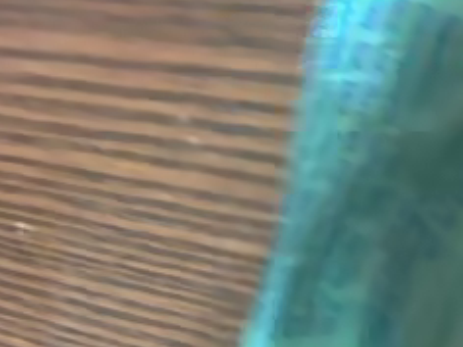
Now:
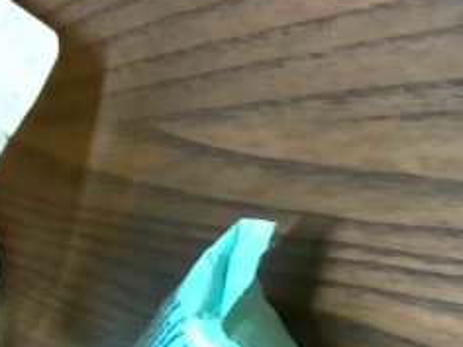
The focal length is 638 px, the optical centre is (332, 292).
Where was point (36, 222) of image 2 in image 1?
out of view
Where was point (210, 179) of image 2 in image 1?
out of view
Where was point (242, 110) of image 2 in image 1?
out of view
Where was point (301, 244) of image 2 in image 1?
out of view
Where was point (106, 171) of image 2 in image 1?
out of view
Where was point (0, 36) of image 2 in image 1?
out of view
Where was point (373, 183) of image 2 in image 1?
out of view
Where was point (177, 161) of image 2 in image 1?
out of view
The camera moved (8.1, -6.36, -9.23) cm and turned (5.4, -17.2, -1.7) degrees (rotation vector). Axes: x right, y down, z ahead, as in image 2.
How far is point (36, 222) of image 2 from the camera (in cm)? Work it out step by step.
Match in image 1: out of view, so can't triangulate
Estimated depth ≈ 20.4 cm
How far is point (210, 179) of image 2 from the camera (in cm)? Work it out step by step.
Match in image 1: out of view, so can't triangulate
Estimated depth ≈ 14.9 cm
